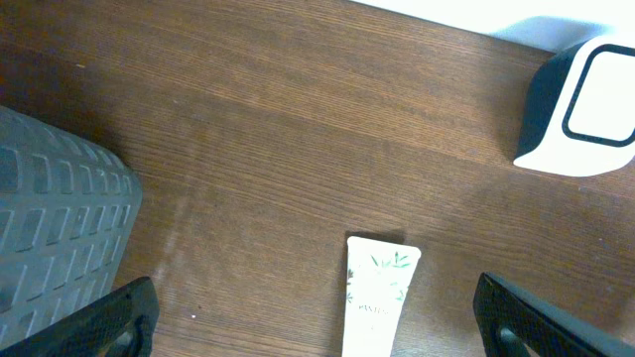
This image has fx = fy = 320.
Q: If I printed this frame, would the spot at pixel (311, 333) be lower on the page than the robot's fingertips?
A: yes
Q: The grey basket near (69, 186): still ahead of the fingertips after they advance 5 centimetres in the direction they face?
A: yes
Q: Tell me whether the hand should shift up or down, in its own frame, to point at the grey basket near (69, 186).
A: down
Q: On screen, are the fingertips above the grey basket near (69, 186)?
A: no
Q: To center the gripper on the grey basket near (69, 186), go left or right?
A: left
